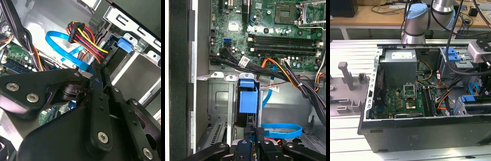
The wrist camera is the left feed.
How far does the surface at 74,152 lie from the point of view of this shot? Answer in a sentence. Looking through the camera, the surface at 74,152 is about 0.061 m away.
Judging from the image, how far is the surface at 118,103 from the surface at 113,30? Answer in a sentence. The distance of the surface at 118,103 from the surface at 113,30 is about 0.093 m.
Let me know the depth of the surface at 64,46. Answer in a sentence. The z-distance from the camera to the surface at 64,46 is 0.307 m.
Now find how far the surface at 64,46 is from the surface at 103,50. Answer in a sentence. The direct distance between the surface at 103,50 and the surface at 64,46 works out to 0.174 m.
